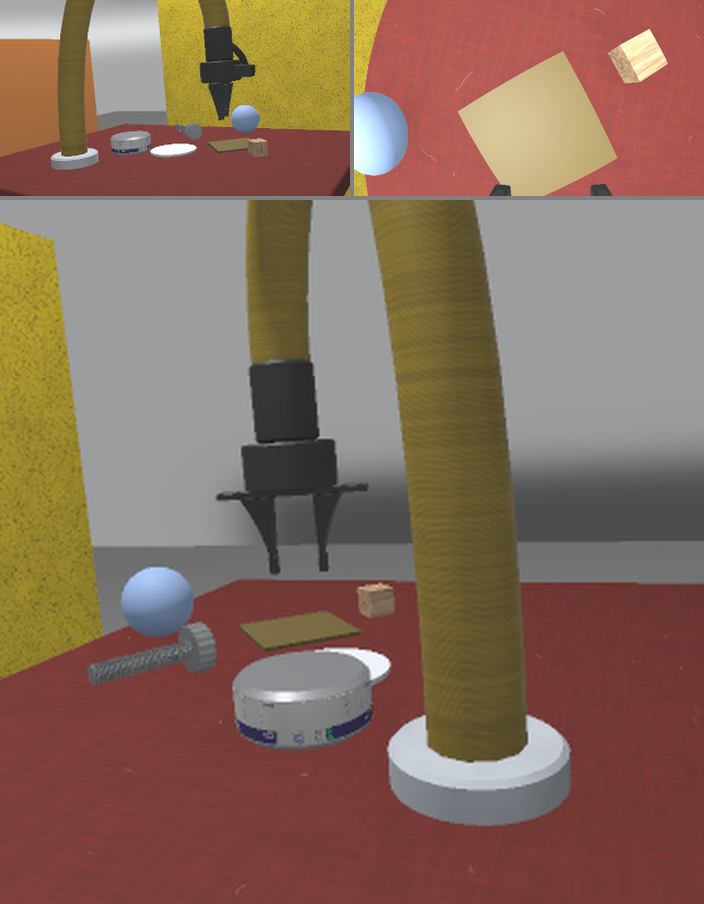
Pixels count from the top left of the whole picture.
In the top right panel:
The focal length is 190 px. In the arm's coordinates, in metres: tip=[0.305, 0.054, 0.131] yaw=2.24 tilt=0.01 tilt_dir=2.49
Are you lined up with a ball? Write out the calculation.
Ball: pixel (372, 133)
Going straight down, the gripper lands at: (549, 156)
Error right in the picture ~ -0.115 m
Error up in the picture ~ 0.025 m
Picture right, in the arm's axes = (cos(yaw), sin(yaw)) = (cos(2.24), sin(2.24)) = (-0.620, 0.784)
Picture up, in the arm's axes = (-sin(yaw), cos(yaw)) = (-0.784, -0.620)
Move = error right * picture right + error up * picture up = -0.115 * (-0.620, 0.784) + 0.025 * (-0.784, -0.620) = (0.052, -0.106) m
Target = tip + move = (0.305, 0.054) + (0.052, -0.106) = (0.357, -0.052) m
Length of the move = sqrt(0.052**2 + (-0.106)**2) = 0.118 m
Lined up (within 0.02 m)? 0.118 >= 0.02, so no
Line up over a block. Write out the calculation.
Block: pixel (637, 57)
Going straight down, the gripper lands at: (549, 156)
Error right in the picture ~ 0.056 m
Error up in the picture ~ 0.069 m
Picture right, in the arm's axes = (cos(yaw), sin(yaw)) = (cos(2.24), sin(2.24)) = (-0.620, 0.784)
Picture up, in the arm's axes = (-sin(yaw), cos(yaw)) = (-0.784, -0.620)
Move = error right * picture right + error up * picture up = 0.056 * (-0.620, 0.784) + 0.069 * (-0.784, -0.620) = (-0.089, 0.001) m
Target = tip + move = (0.305, 0.054) + (-0.089, 0.001) = (0.216, 0.055) m
Length of the move = sqrt((-0.089)**2 + 0.001**2) = 0.089 m
Already lined up (within 0.02 m)? 0.089 >= 0.02, so no
